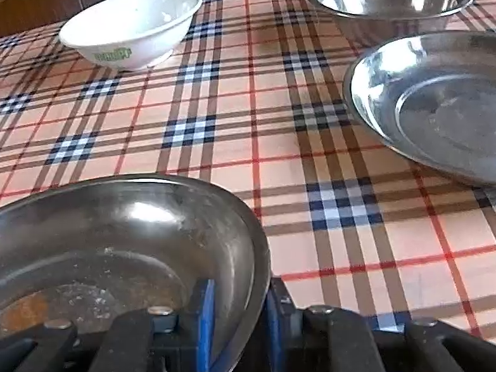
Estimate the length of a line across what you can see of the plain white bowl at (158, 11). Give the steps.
Physical size ≈ 12.1 cm
Opposite edges: (76, 50), (197, 10)
Size in the image = sqrt((197 - 76)^2 + (50 - 10)^2) = 127 px
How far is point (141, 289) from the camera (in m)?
0.201
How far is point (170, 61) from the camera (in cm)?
47.2
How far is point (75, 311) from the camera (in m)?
0.198
